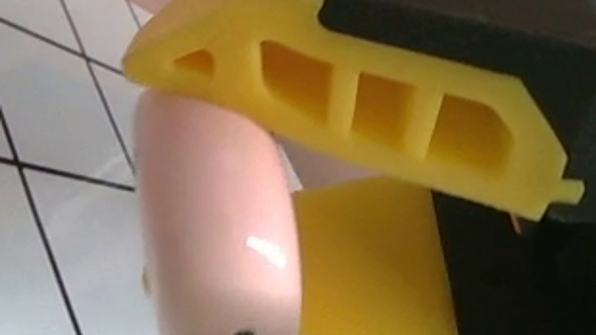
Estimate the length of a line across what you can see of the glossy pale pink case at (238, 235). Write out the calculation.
True size ~ 2.0 cm
Edges: (145, 244), (295, 231)
Apparent size = sqrt((295 - 145)**2 + (244 - 231)**2) = 151 px
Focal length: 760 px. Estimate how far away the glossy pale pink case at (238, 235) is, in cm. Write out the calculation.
Depth = focal length * true size / apparent size = 760 * 2.0 / 151 = 10.1 cm
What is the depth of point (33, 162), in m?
0.36
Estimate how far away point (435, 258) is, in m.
0.15
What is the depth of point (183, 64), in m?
0.11
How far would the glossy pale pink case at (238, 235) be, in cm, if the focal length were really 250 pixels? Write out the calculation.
Depth = focal length * true size / apparent size = 250 * 2.0 / 151 = 3.3 cm
